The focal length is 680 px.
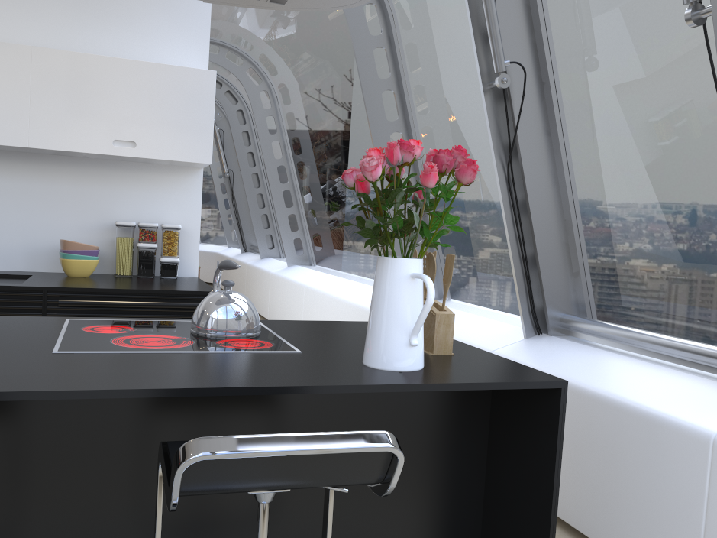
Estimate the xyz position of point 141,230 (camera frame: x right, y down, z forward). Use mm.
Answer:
(-1235, -220, 3835)

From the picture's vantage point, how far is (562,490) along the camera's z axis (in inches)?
112

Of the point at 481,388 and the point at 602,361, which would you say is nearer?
the point at 481,388

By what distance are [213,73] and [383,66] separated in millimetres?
1666

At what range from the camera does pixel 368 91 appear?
471 cm

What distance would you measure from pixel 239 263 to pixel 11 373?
28.7 feet

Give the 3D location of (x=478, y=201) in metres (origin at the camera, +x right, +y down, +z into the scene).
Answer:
(0.74, -0.42, 4.22)

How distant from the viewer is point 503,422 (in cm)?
197

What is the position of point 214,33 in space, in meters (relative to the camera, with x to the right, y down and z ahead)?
(-1.57, -2.58, 7.38)

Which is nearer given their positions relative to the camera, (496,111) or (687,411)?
(687,411)

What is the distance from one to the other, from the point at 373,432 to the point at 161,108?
9.62 ft

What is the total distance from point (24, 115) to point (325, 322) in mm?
2078

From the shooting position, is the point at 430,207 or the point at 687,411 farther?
the point at 687,411

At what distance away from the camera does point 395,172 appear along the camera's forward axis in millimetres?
1689

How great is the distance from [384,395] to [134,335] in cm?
75

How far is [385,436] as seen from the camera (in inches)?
46.8

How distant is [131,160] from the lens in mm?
3816

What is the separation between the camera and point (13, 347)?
170cm

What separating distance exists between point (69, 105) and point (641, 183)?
9.22ft

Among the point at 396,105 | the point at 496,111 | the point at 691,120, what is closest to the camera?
the point at 691,120

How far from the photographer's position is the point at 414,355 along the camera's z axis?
1723mm

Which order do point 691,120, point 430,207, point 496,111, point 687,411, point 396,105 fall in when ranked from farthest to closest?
point 396,105 → point 496,111 → point 691,120 → point 687,411 → point 430,207

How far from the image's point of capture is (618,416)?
101 inches
